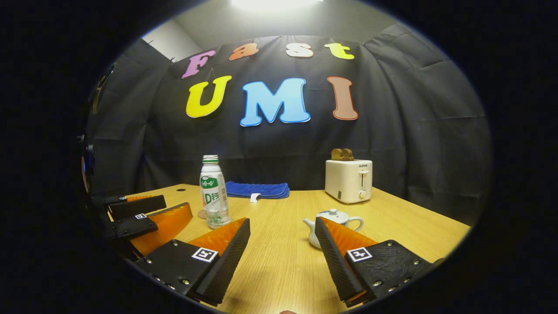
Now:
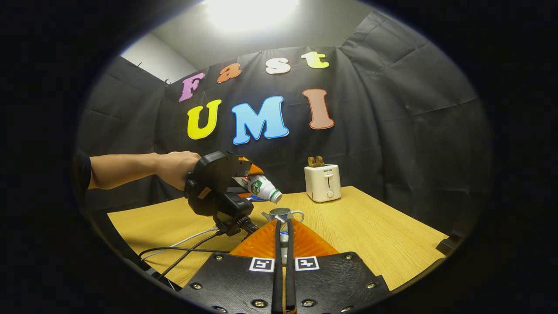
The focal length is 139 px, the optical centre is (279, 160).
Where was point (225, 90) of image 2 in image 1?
[237, 67]
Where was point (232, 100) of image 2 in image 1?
[245, 77]
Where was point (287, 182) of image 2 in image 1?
[302, 176]
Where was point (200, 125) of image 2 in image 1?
[202, 102]
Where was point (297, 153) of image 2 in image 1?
[316, 143]
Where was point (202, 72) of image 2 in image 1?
[213, 50]
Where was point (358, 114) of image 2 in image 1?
[383, 110]
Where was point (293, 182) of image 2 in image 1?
[308, 178]
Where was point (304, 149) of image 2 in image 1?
[325, 140]
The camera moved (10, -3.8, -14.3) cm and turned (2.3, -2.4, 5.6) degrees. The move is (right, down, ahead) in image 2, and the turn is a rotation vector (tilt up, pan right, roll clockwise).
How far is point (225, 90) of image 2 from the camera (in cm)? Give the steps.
Match in image 1: (237, 67)
Lens distortion: too large to triangulate
Depth ≈ 89.3 cm
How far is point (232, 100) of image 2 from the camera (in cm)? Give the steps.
Match in image 1: (245, 77)
Lens distortion: too large to triangulate
Depth ≈ 87.0 cm
